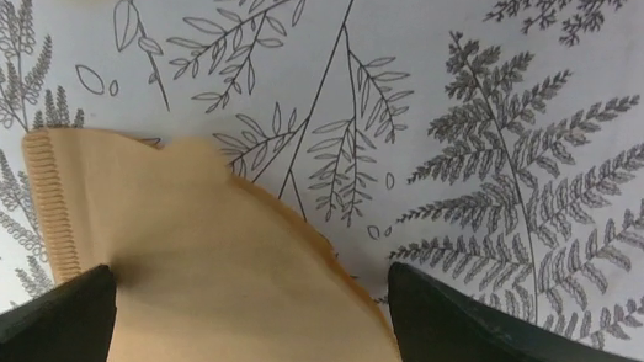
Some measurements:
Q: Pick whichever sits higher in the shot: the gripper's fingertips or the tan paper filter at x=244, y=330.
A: the gripper's fingertips
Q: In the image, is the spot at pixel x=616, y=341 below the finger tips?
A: yes
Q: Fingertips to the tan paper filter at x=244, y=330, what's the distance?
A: 2.1 cm
